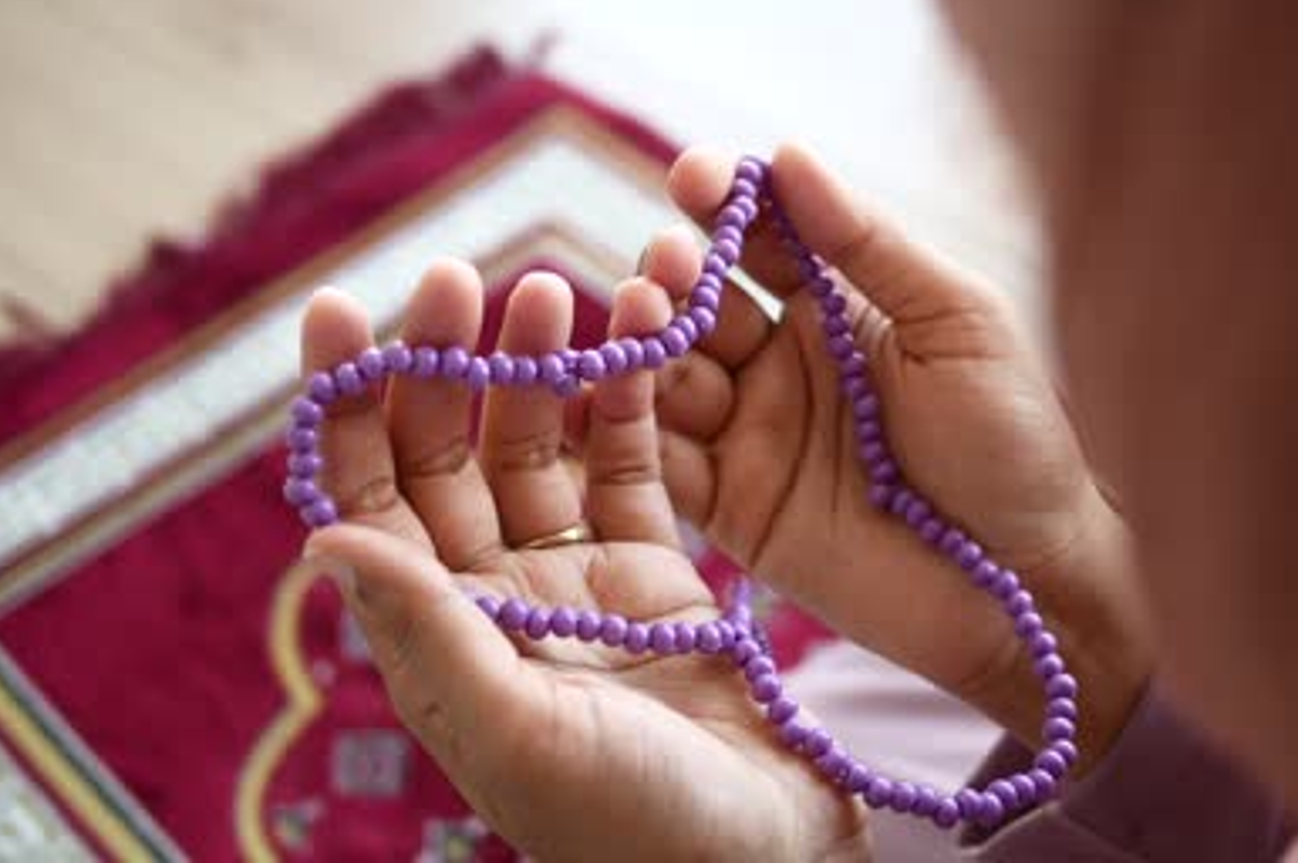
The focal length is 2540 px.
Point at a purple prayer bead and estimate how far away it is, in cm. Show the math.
Location: (736, 618)
Endpoints: (392, 342), (1073, 739)
Size in the image = √((1073 - 392)² + (739 - 342)²) = 788 px
Physical size ≈ 17.0 cm
Depth = focal length × physical size / size in the image = 2540 × 17.0 / 788 = 54.8 cm
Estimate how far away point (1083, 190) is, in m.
0.364
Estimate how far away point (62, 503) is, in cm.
75.6
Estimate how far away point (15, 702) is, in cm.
71.5
